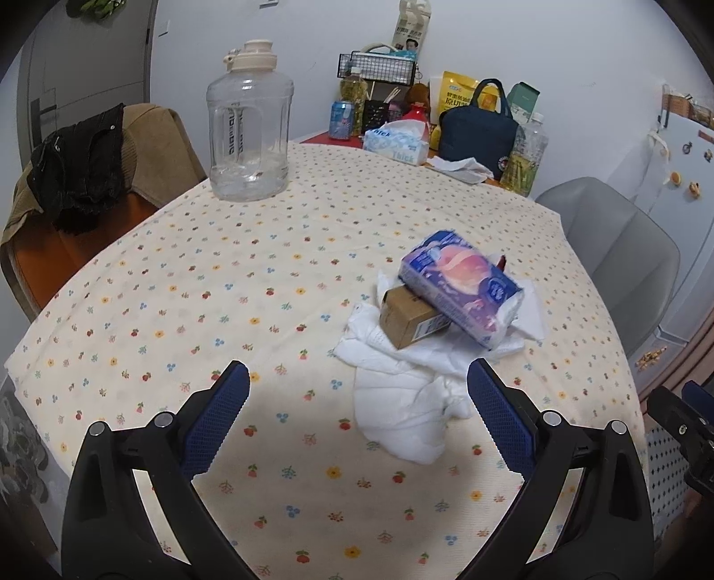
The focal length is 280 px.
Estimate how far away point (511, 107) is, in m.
0.709
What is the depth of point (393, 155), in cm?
56.7
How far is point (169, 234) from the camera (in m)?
0.269
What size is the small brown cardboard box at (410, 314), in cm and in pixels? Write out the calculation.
Real size ≈ 3.6 cm
Opposite edges: (396, 287), (422, 337)
Size in pixels = √((422 − 396)² + (337 − 287)²) = 56 px
